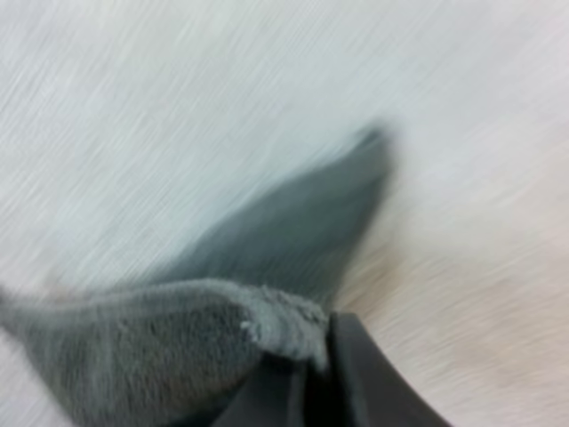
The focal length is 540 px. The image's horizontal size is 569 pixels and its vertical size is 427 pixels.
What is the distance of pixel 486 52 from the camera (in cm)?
32.0

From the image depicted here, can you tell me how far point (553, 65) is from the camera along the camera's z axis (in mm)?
312

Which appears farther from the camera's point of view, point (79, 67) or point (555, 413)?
point (79, 67)

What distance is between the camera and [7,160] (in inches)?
14.20

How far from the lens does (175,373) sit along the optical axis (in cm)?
31.6

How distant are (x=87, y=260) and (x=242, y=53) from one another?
162mm

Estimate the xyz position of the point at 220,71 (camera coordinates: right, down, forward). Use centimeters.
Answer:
(-4.5, -9.6, 34.6)

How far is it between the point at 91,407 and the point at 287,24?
263 millimetres

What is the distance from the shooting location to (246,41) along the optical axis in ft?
1.135

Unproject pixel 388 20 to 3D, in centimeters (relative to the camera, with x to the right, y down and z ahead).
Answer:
(6.0, -12.2, 33.2)

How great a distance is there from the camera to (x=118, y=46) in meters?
0.360

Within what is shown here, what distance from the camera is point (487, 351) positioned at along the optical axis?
0.300 m

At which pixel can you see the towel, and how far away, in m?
(178,348), 0.317 m

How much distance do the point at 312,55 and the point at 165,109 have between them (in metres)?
0.099

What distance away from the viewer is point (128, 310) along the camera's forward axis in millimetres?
328

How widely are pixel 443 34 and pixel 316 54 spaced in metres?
0.076
